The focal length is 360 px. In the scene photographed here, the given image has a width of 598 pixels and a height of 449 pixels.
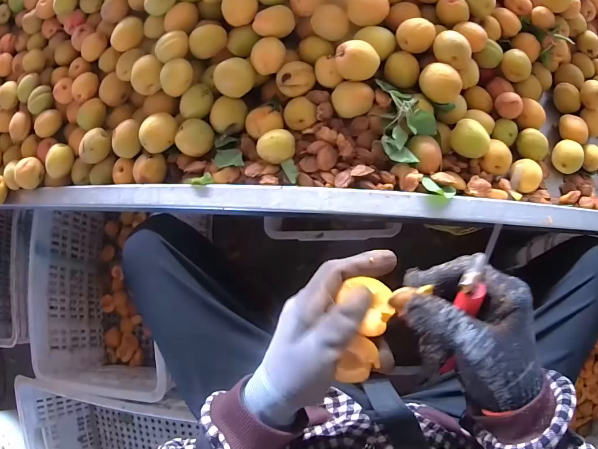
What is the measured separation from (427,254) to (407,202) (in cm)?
53.0

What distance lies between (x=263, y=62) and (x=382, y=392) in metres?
0.381

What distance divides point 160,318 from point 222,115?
23.3cm

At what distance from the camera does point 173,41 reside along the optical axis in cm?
34.6

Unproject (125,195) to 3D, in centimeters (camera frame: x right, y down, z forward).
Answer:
(-20.6, -3.6, 38.2)

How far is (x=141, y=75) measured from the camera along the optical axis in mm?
368

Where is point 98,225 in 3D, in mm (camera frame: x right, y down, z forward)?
(-562, -4, 874)

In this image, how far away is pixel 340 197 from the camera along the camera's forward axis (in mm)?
346

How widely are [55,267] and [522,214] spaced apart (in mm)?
880

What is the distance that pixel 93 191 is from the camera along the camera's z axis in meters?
0.393

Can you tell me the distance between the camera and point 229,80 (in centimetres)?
36.0

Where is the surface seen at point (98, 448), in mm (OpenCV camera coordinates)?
(-607, 617, 746)

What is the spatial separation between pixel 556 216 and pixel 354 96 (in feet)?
0.853

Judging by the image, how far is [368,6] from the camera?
1.090 feet

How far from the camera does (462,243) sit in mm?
743

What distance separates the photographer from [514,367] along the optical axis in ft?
0.592

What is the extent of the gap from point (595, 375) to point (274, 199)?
0.804 meters

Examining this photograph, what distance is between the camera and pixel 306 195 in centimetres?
34.9
